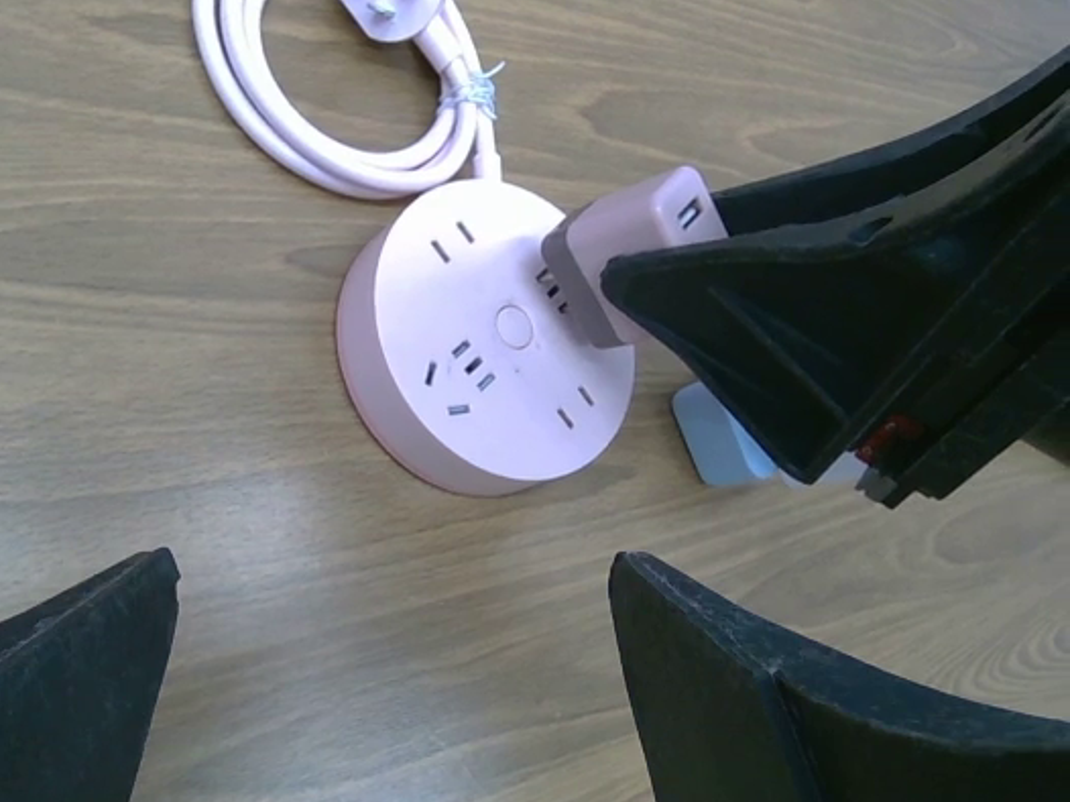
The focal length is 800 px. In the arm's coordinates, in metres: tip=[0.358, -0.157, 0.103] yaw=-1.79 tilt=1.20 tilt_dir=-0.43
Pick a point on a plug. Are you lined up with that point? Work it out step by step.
Plug: at (393, 11)
Going straight down, the gripper lands at: (255, 609)
Gap right in the image ≈ 0.027 m
Gap up in the image ≈ 0.195 m
Image right, in the arm's axes = (cos(yaw), sin(yaw)) = (cos(-1.79), sin(-1.79)) = (-0.217, -0.976)
Image up, in the arm's axes = (-sin(yaw), cos(yaw)) = (0.976, -0.217)
Move = gap right * image right + gap up * image up = 0.027 * (-0.217, -0.976) + 0.195 * (0.976, -0.217) = (0.184, -0.069) m
New position = tip + move = (0.358, -0.157) + (0.184, -0.069) = (0.542, -0.226) m
Distance to move = sqrt(0.184^2 + (-0.069)^2) = 0.197 m
Lined up (within 0.02 m)? 0.197 >= 0.02, so no
